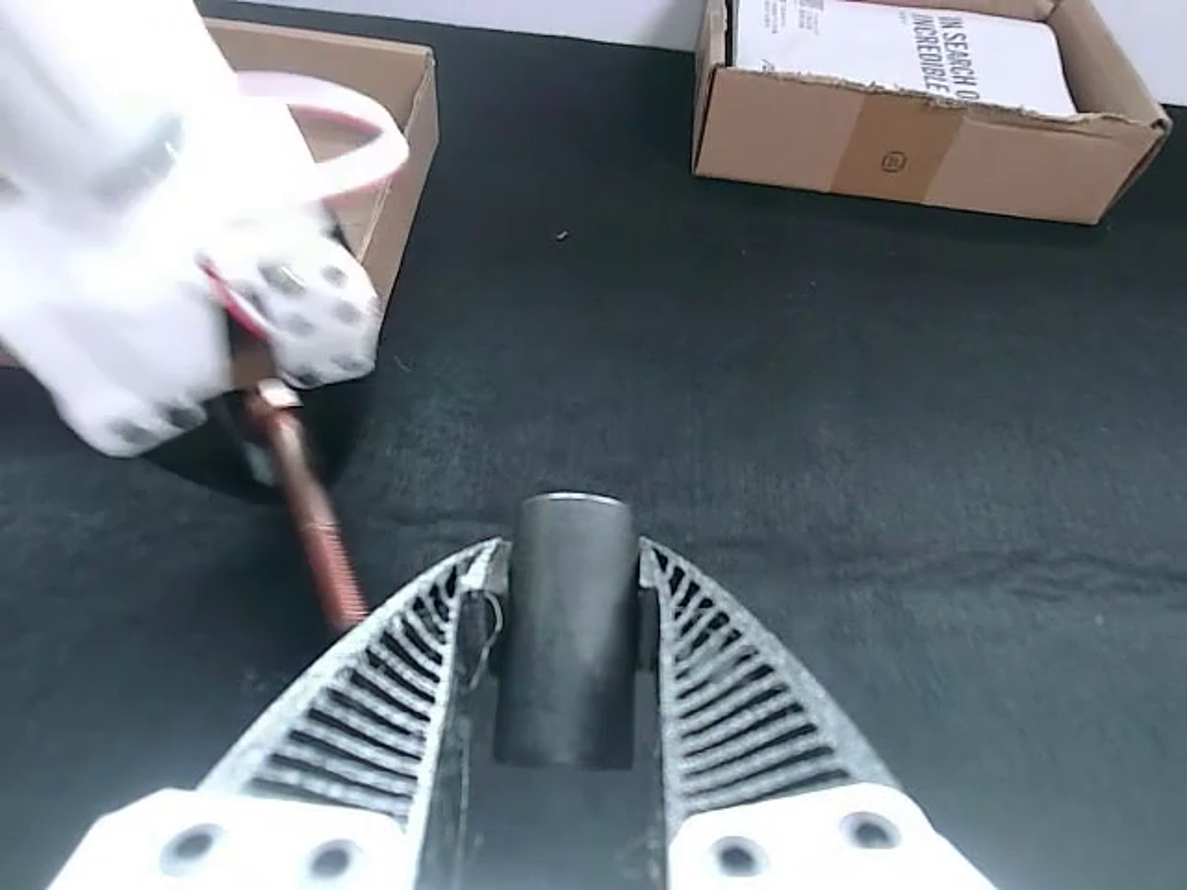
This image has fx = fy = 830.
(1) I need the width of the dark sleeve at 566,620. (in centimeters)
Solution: Around 2.0 centimeters across.
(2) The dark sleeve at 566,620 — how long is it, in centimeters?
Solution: That's around 3.9 centimeters.
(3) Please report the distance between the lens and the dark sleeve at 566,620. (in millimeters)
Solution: Depth: 121 millimeters.
